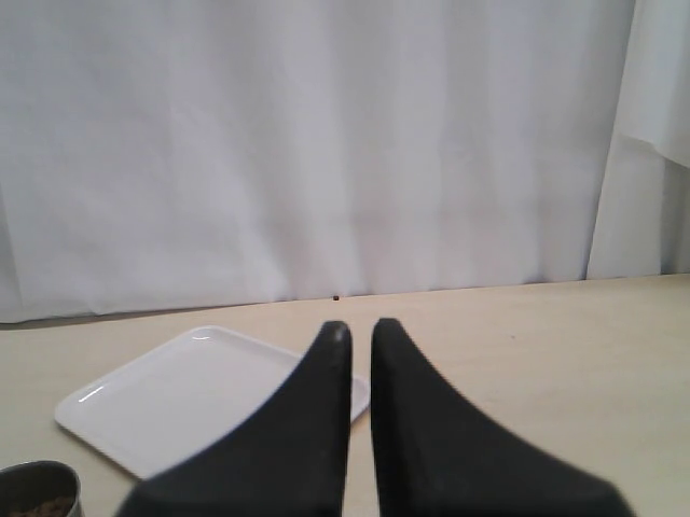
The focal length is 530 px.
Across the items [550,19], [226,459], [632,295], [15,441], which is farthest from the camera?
[632,295]

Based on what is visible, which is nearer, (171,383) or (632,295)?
(171,383)

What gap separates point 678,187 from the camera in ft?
2.252

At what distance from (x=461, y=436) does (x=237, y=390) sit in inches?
18.81

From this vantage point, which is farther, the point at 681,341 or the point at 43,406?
the point at 681,341

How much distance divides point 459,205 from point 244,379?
1.111 feet

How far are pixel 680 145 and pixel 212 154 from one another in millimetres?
562

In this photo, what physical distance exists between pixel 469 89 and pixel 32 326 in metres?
0.609

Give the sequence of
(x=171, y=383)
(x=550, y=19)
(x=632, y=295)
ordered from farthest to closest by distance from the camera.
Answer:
1. (x=632, y=295)
2. (x=550, y=19)
3. (x=171, y=383)

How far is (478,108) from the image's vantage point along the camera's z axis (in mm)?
633

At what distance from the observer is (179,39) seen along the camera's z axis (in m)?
0.581

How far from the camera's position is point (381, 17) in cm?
58.9

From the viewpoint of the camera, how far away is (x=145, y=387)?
0.528m

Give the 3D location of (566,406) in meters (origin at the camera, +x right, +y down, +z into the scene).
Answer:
(0.198, 0.152, 0.477)

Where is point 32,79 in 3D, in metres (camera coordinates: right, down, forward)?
(-0.338, -0.171, 0.583)

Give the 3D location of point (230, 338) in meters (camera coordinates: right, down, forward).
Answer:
(-0.130, 0.117, 0.606)

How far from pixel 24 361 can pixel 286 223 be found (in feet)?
1.066

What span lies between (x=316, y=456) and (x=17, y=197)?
0.684 metres

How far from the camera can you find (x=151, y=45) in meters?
0.581

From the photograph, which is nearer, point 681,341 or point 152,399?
point 152,399

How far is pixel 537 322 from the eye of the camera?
621 mm

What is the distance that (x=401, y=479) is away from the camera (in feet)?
0.228

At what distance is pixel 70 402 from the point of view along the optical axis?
506mm
